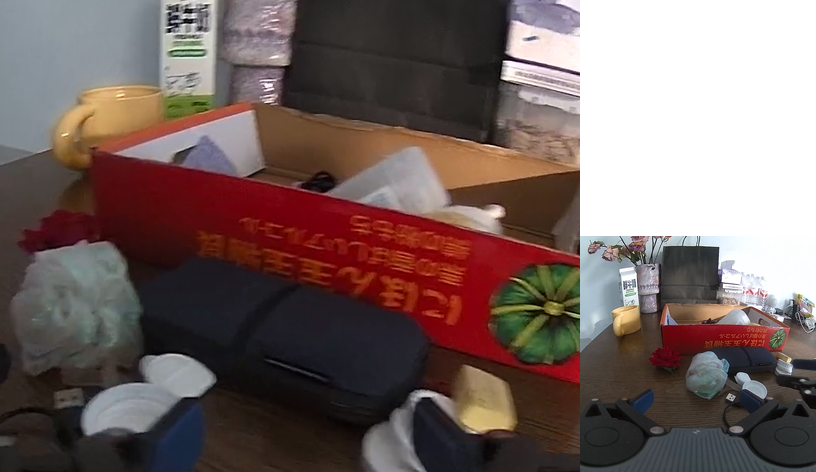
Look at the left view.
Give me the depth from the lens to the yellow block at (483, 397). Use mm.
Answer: Close to 193 mm.
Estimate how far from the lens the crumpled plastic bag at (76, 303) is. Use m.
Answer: I'd say 0.22 m.
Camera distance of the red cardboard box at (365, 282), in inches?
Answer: It's about 11 in away.
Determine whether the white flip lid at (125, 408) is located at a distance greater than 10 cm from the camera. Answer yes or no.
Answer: yes
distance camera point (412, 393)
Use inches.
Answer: Somewhere near 8 in.
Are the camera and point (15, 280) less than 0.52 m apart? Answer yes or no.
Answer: yes
